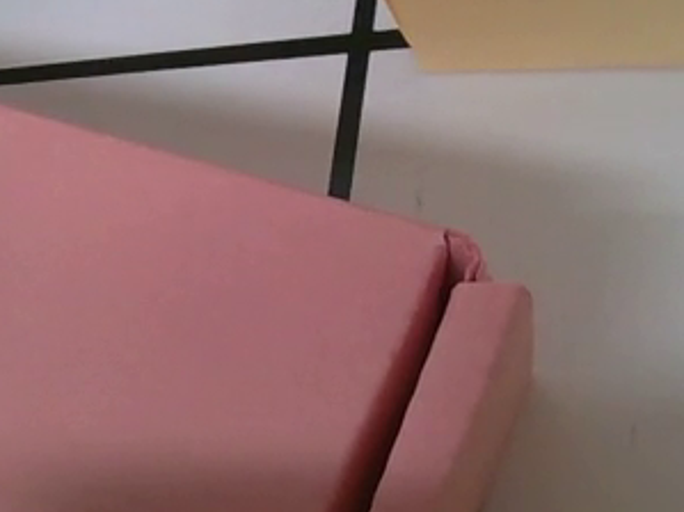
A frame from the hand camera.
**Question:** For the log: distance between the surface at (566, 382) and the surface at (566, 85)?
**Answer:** About 46 mm.

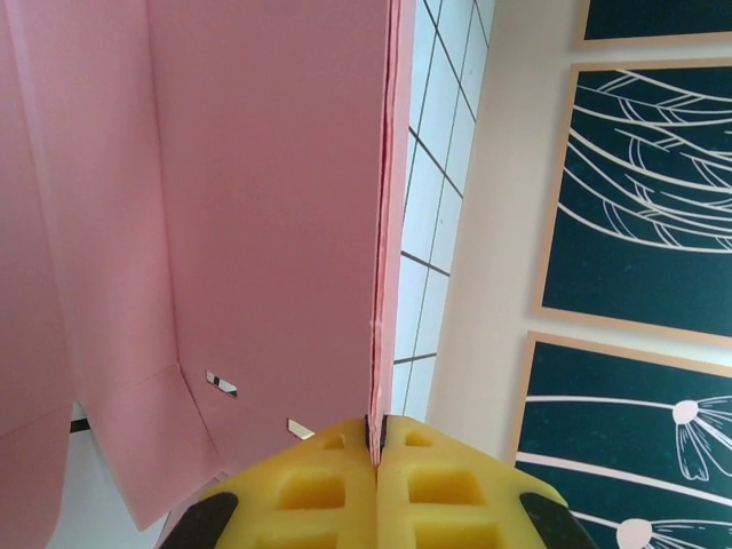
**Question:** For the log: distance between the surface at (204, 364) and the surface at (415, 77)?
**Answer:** About 287 mm.

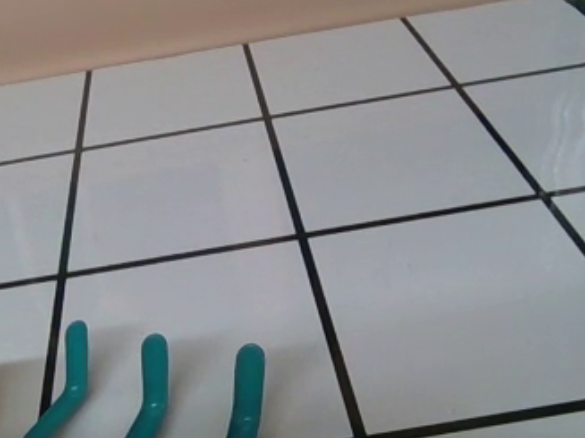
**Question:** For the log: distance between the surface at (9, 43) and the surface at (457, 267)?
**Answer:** About 336 mm.

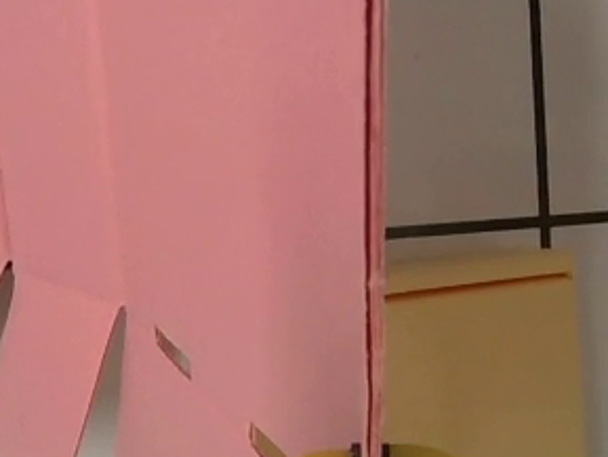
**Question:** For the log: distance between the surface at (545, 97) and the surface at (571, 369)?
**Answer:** About 92 mm.

